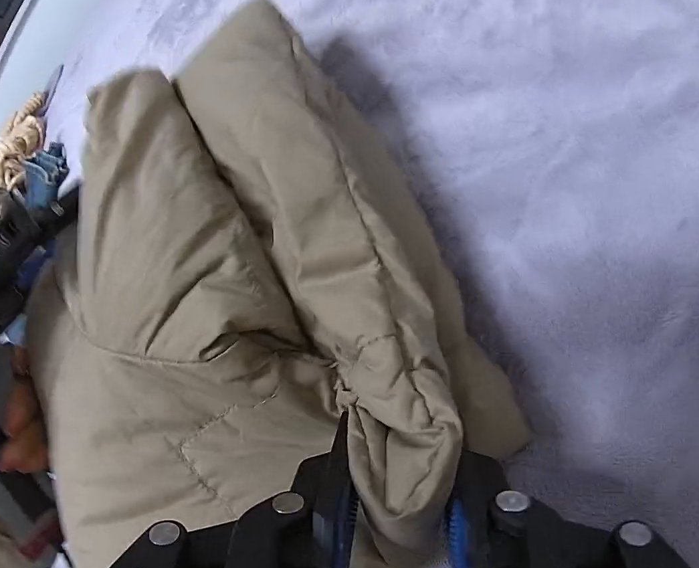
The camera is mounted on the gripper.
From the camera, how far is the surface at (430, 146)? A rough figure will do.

6 inches

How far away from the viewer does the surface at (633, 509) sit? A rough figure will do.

3 inches

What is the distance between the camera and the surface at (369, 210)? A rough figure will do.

4 inches

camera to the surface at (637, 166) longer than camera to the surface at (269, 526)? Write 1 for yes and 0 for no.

1

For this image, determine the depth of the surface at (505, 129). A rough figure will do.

5 inches

